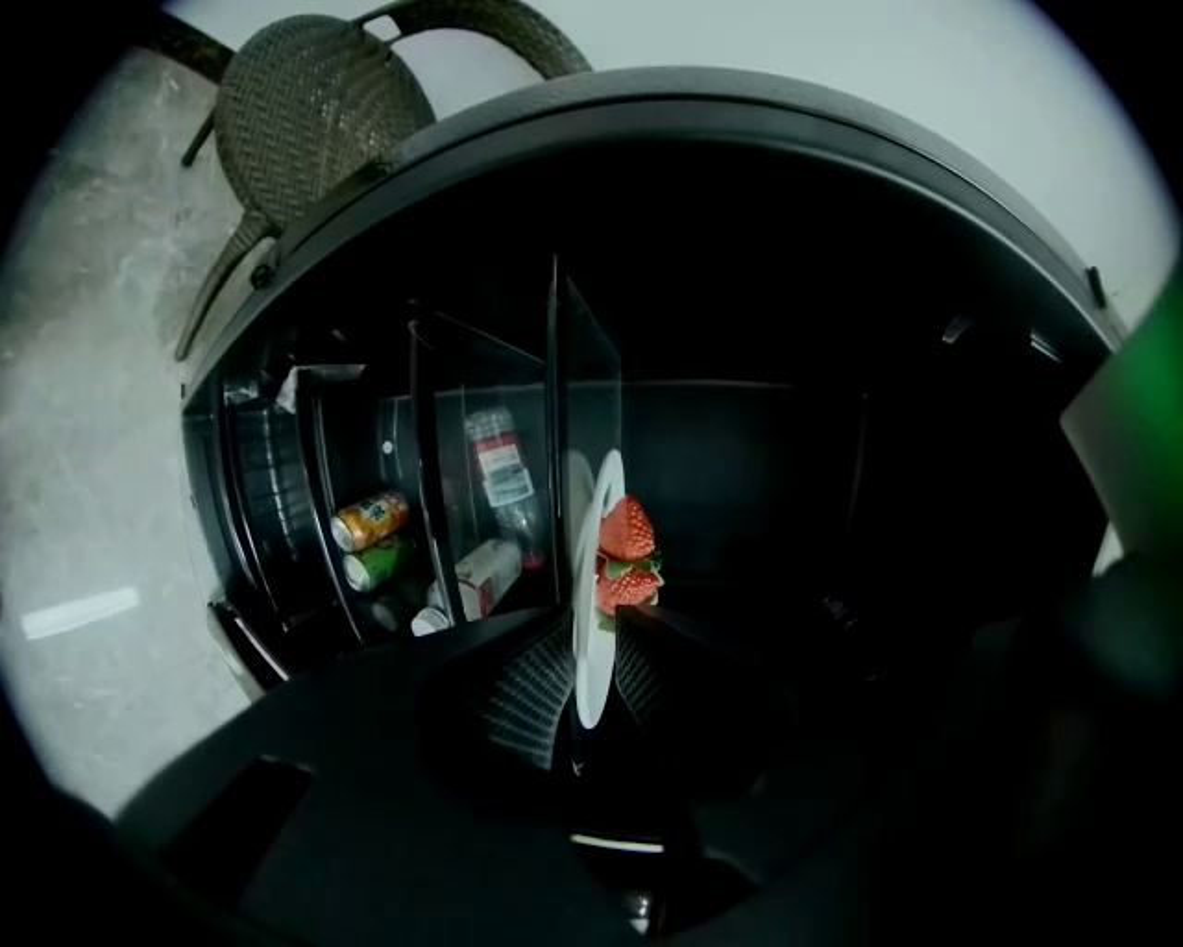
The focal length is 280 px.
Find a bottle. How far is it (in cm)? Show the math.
Position in the image: (490, 430)
Opposite edges: (486, 497), (532, 482)
Size in the image = √((532 - 486)² + (497 - 482)²) = 48 px
Physical size ≈ 6.4 cm
Distance from the camera = focal length × physical size / size in the image = 280 × 6.4 / 48 = 37.3 cm
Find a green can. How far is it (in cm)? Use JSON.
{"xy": [366, 566], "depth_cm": 32.1}
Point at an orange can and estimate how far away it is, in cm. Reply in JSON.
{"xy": [379, 515], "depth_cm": 35.0}
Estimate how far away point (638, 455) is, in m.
0.347
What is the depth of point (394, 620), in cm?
25.0
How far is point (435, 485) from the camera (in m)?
0.125
